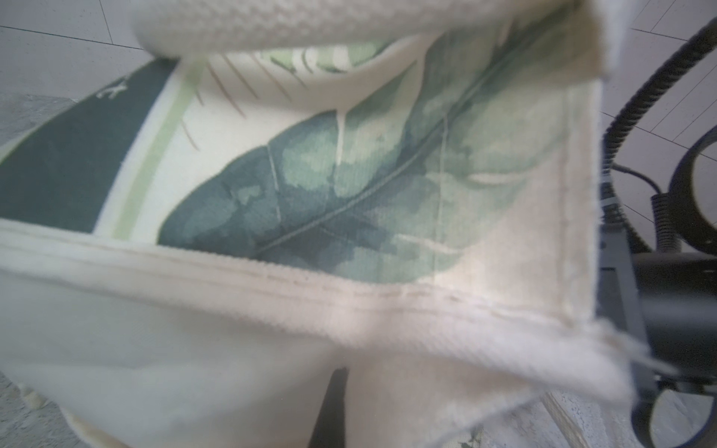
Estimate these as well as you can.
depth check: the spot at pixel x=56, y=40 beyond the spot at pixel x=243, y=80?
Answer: Yes.
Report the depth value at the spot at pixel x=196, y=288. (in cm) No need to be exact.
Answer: The spot at pixel x=196, y=288 sits about 6 cm away.
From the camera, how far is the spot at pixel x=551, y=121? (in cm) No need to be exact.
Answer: Somewhere near 5 cm.
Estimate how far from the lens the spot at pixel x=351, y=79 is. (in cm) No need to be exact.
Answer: Depth: 7 cm.
